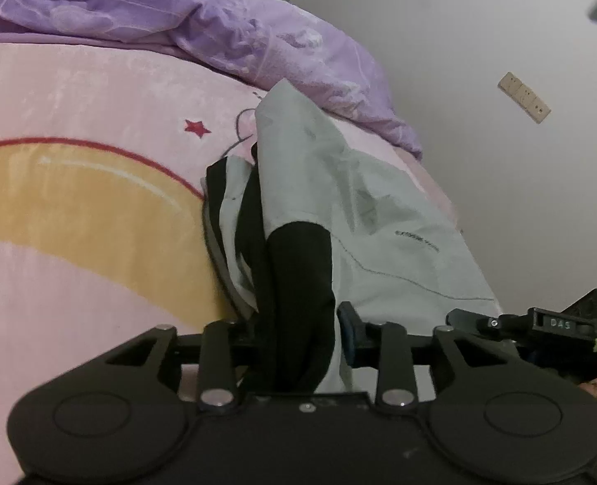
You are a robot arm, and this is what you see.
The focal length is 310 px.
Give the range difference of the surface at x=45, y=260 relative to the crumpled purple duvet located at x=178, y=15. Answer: approx. -18.9 centimetres
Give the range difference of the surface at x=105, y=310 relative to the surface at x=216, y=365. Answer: approx. 2.6 centimetres
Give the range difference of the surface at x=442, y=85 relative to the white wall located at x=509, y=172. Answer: approx. 16.0 centimetres
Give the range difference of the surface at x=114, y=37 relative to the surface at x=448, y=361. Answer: approx. 15.8 centimetres
